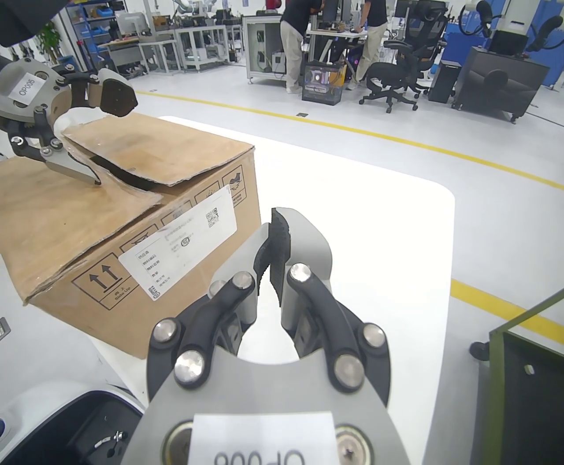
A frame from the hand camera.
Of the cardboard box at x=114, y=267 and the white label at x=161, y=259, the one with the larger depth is the white label.
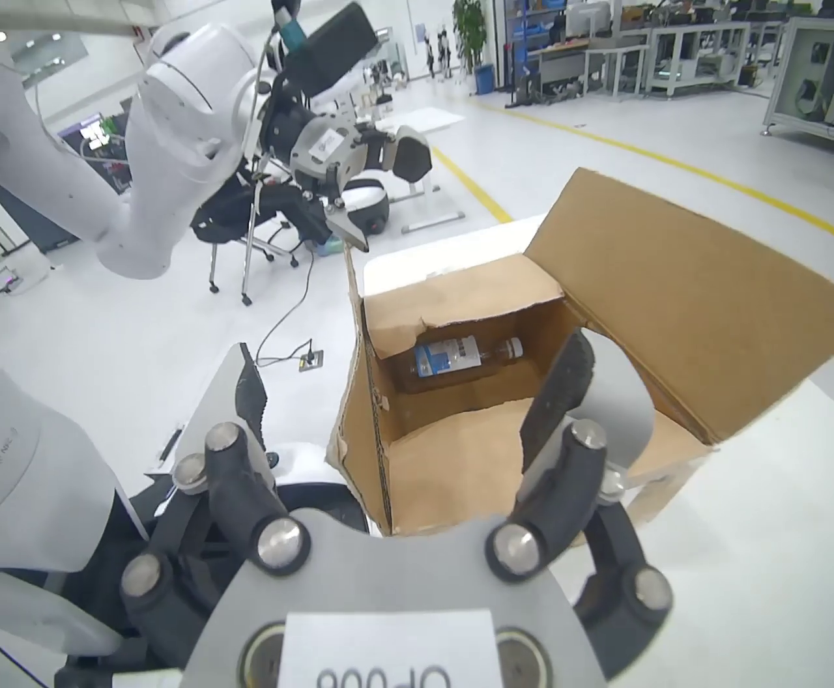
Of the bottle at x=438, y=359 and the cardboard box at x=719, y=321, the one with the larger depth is the bottle.
